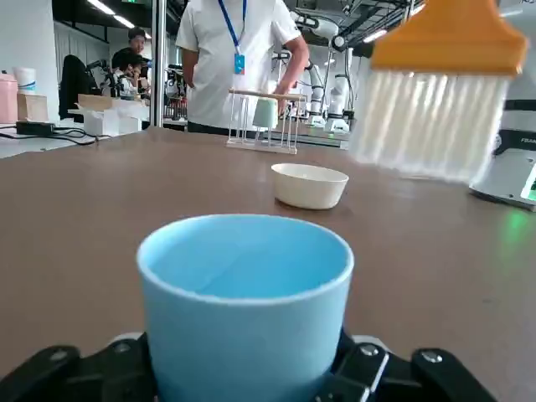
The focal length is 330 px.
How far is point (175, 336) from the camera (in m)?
0.081
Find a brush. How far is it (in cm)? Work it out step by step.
Location: (445, 67)
Edge pixels: (371, 66), (503, 101)
Apparent size = sqrt((503 - 371)^2 + (101 - 66)^2) = 137 px
Physical size ≈ 9.4 cm
Depth = focal length * physical size / apparent size = 330 * 9.4 / 137 = 22.6 cm
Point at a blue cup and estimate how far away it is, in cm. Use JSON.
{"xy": [246, 291], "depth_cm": 13.9}
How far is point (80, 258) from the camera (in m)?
0.262
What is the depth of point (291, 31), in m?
1.332
